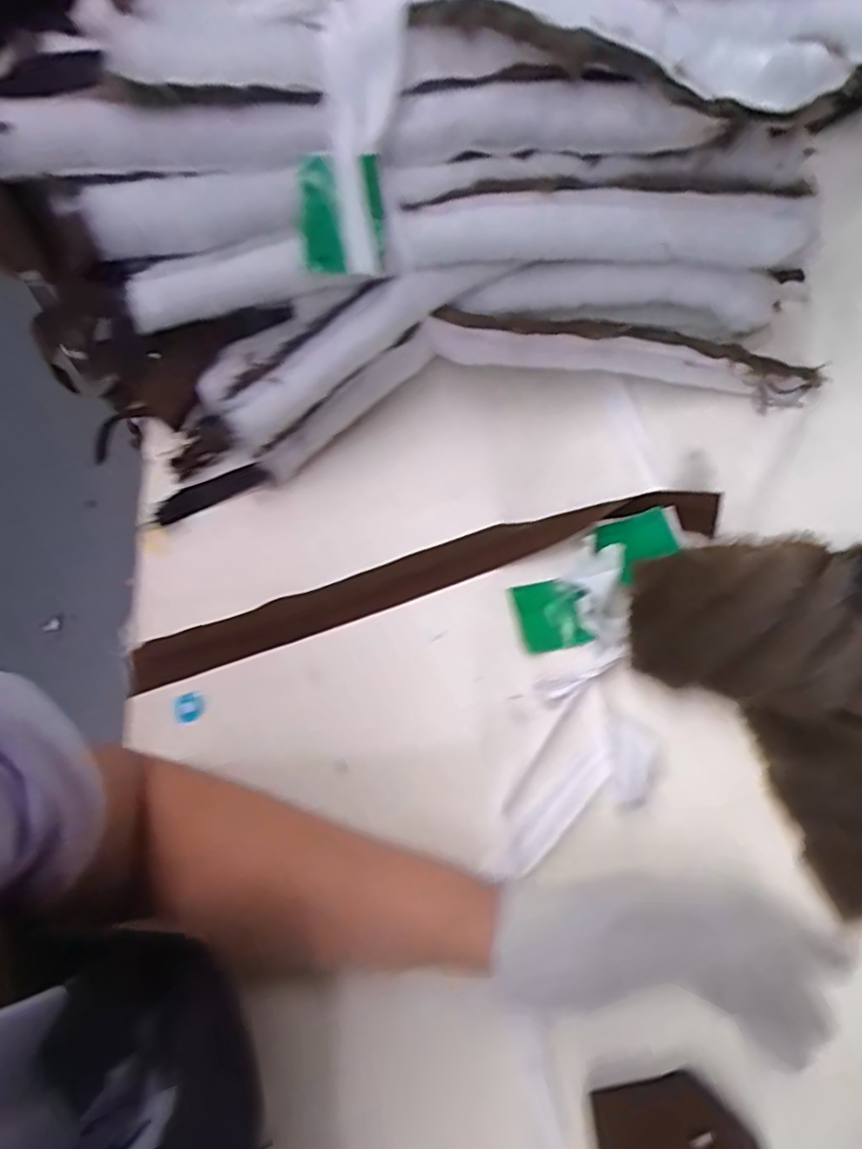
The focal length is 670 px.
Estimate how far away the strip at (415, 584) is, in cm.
43.1
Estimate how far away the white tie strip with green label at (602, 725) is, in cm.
39.2
